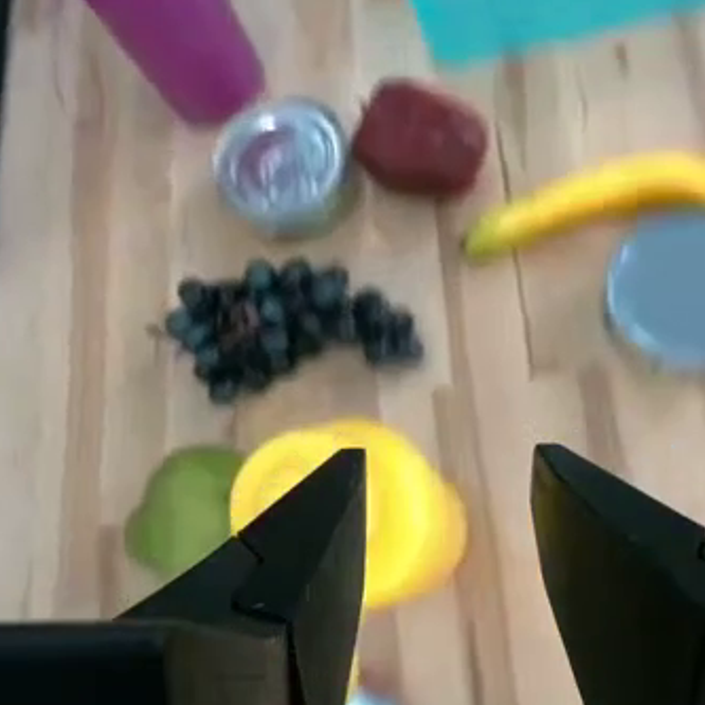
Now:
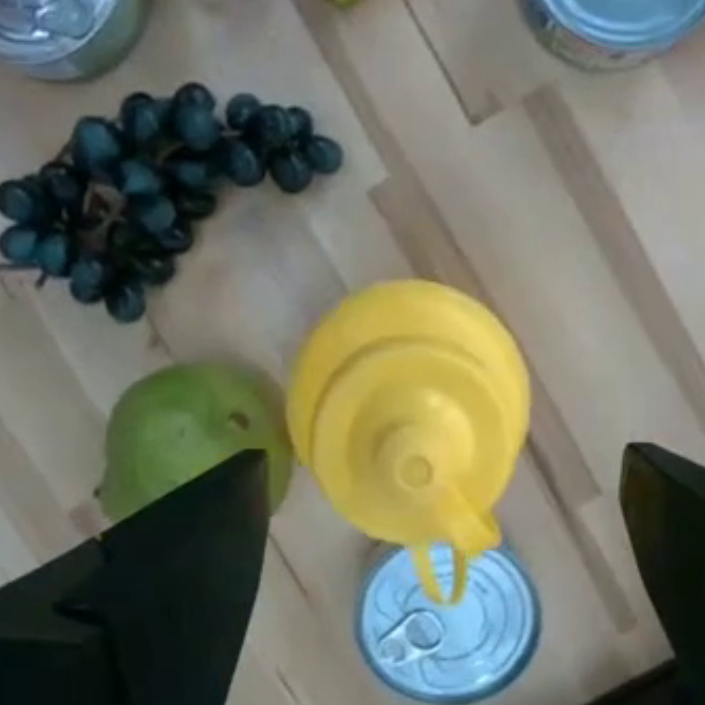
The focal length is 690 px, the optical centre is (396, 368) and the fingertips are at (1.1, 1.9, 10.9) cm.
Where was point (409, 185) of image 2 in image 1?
[465, 402]
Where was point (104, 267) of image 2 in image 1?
[221, 358]
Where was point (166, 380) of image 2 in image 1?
[217, 453]
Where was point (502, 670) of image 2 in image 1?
out of view
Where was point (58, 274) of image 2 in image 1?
[191, 350]
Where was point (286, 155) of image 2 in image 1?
[379, 336]
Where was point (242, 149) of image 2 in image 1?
[349, 317]
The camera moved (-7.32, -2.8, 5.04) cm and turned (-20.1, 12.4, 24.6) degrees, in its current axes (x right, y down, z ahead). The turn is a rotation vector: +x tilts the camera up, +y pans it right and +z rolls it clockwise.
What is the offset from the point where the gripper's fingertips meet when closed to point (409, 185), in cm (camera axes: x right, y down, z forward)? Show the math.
Match in image 1: (465, 402)
Lens distortion: small
Without the rotation = (465, 402) rotated by (20.1, -12.4, -24.6) degrees = (272, 159)
Shift in x = 272 - 409 = -137 px
Pixels from centre = 272 - 396 = -124 px
Depth = (focal length × move right - pixels from centre × move ahead) / shift = (690 × (-7.32) - (-124) × 5.04) / (-137) = (-5050.8 - (-624.96)) / (-137) = -4425.84 / (-137) = 32.3 cm
Right of the camera = (x - centre x) × depth / focal length = (409 - 396) × 32.3 / 690 = 0.6 cm
Down from the camera = (y - centre y) × depth / focal length = (185 - 368) × 32.3 / 690 = -8.6 cm
From the fingertips = (right, down, depth) - fingertips = (0.6, -8.6, 32.3) - (1.1, 1.9, 10.9) = (-0.5, -10.5, 21.4) cm
Would the fingertips close on that exact spot? no
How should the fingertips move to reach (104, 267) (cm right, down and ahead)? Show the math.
Match in image 1: (221, 358)
Lens distortion: small
Without the rotation = (221, 358) rotated by (20.1, -12.4, -24.6) degrees = (-2, 222)
Shift in x = -2 - 104 = -106 px
Pixels from centre = -2 - 396 = -398 px
Depth = (focal length × move right - pixels from centre × move ahead) / shift = (690 × (-7.32) - (-398) × 5.04) / (-106) = (-5050.8 - (-2005.92)) / (-106) = -3044.88 / (-106) = 28.7 cm
Right of the camera = (x - centre x) × depth / focal length = (104 - 396) × 28.7 / 690 = -12.1 cm
Down from the camera = (y - centre y) × depth / focal length = (267 - 368) × 28.7 / 690 = -4.2 cm
From the fingertips = (right, down, depth) - fingertips = (-12.1, -4.2, 28.7) - (1.1, 1.9, 10.9) = (-13.2, -6.1, 17.8) cm
Would the fingertips close on that exact spot? no
